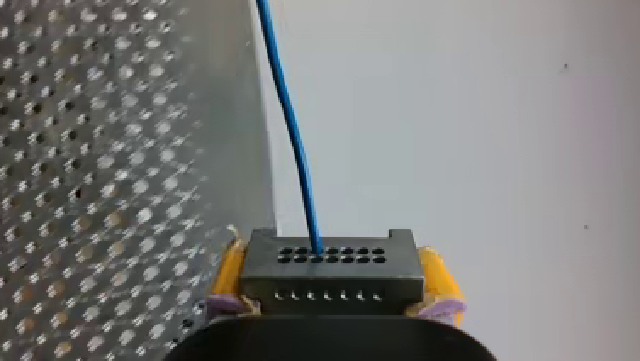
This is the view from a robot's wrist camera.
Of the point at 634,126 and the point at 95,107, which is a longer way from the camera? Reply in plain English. The point at 634,126 is farther.
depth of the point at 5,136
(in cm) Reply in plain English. The point at 5,136 sits about 33.8 cm away.
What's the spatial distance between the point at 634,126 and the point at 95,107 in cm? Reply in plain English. About 47.9 cm.
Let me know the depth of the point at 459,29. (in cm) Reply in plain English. I'd say 44.4 cm.
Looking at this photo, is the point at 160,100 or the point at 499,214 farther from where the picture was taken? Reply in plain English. That would be the point at 499,214.
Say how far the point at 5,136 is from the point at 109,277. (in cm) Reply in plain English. Somewhere around 11.4 cm.
